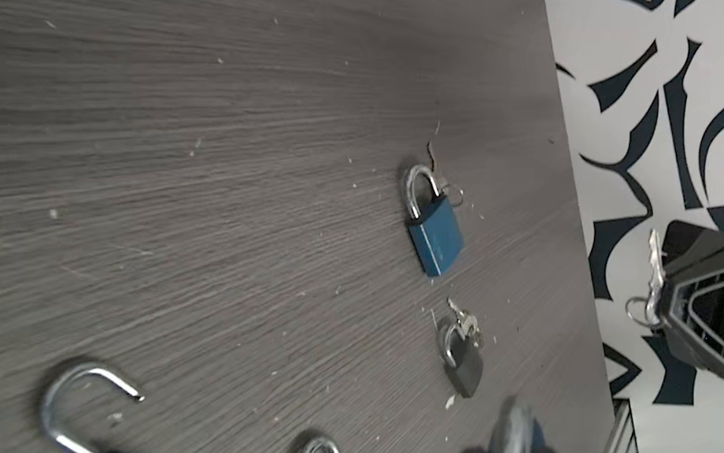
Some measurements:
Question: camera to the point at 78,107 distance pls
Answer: about 0.225m

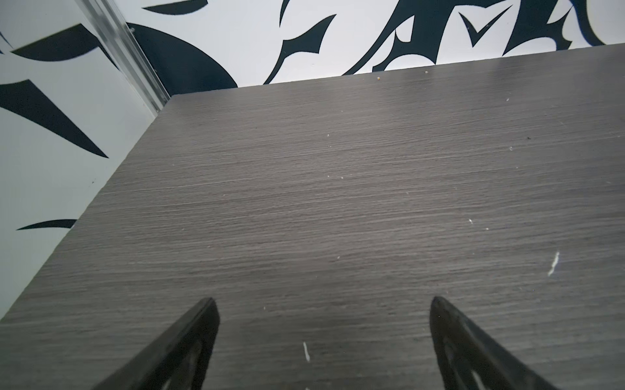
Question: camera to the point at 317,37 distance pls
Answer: about 0.386m

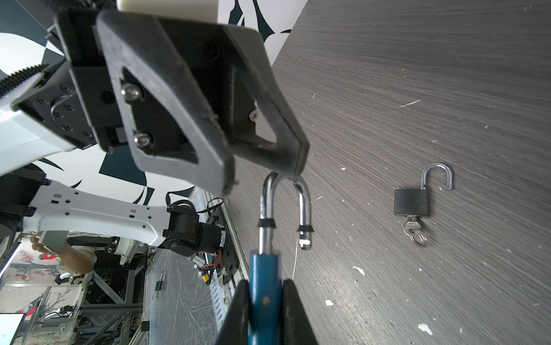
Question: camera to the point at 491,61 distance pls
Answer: about 0.235m

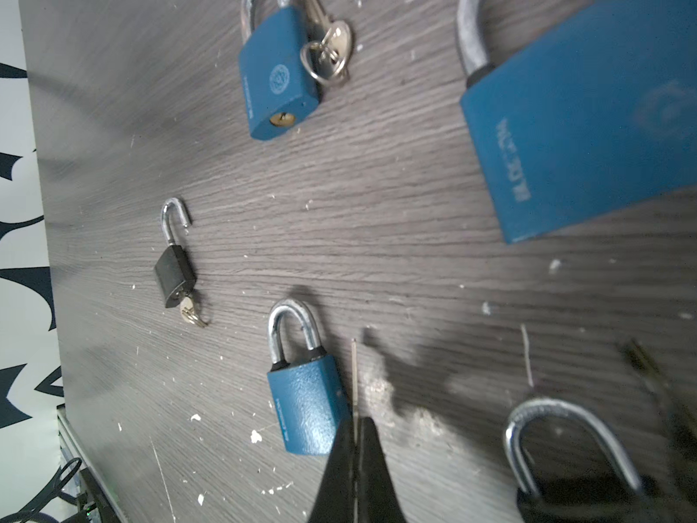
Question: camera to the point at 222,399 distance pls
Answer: about 0.190m

